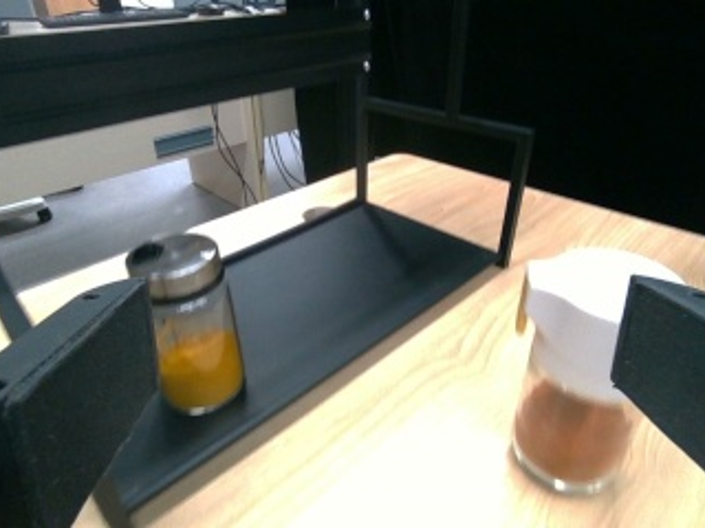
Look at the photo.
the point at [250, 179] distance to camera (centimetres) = 199
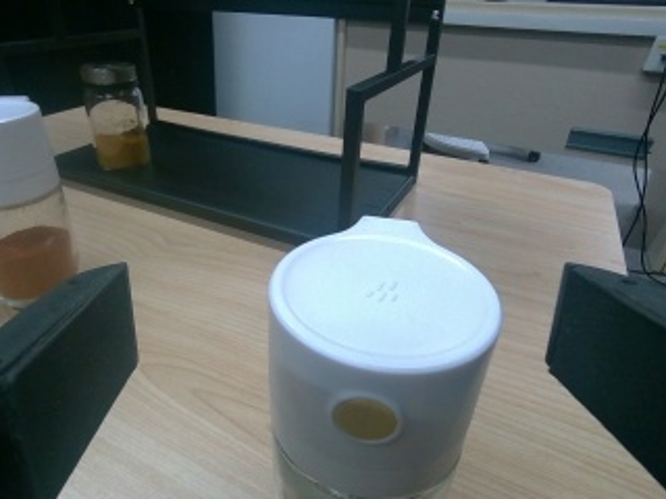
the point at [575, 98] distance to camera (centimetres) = 147
